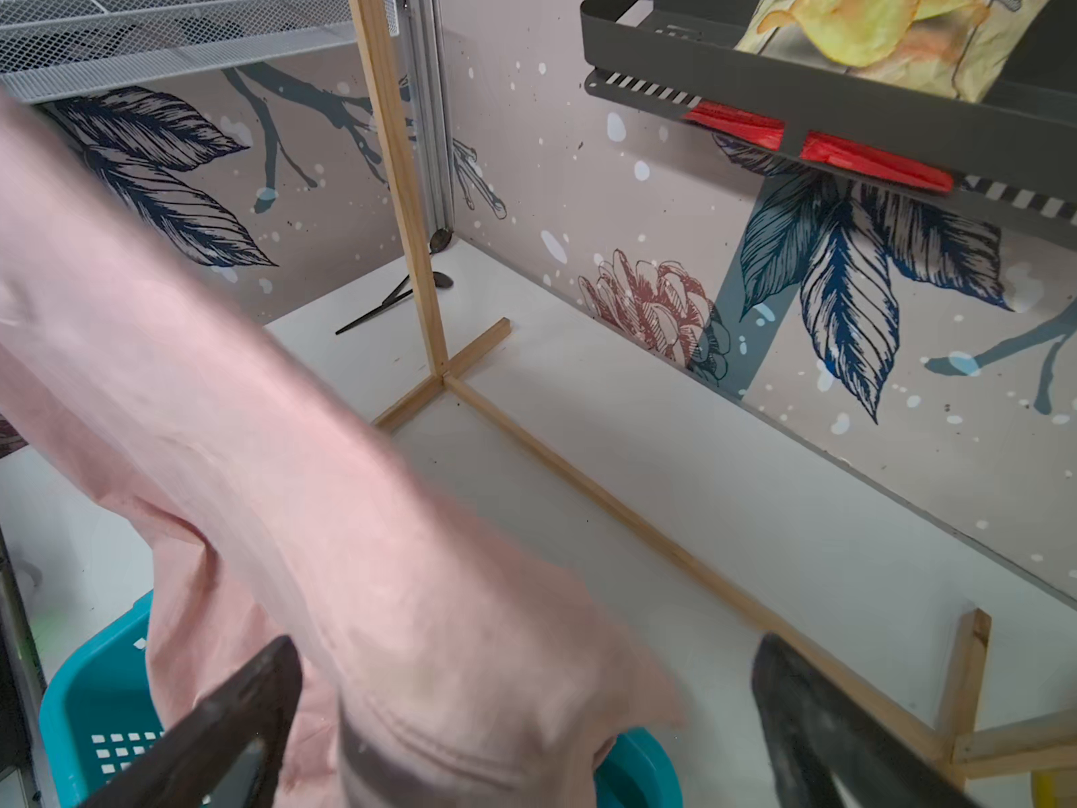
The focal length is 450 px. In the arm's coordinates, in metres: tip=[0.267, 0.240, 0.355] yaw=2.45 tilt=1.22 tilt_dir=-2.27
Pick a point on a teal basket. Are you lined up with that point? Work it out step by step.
Teal basket: pixel (100, 725)
Going straight down, the gripper lands at: (501, 803)
Offset right in the image ≈ -0.278 m
Offset up in the image ≈ 0.028 m
Image right, in the arm's axes = (cos(yaw), sin(yaw)) = (cos(2.45), sin(2.45)) = (-0.770, 0.638)
Image up, in the arm's axes = (-sin(yaw), cos(yaw)) = (-0.638, -0.770)
Move = offset right * image right + offset up * image up = -0.278 * (-0.770, 0.638) + 0.028 * (-0.638, -0.770) = (0.196, -0.199) m
Goal = tip + move = (0.267, 0.240) + (0.196, -0.199) = (0.463, 0.041) m
Length of the move = sqrt(0.196^2 + (-0.199)^2) = 0.279 m
Lined up (within 0.02 m)? 0.279 >= 0.02, so no
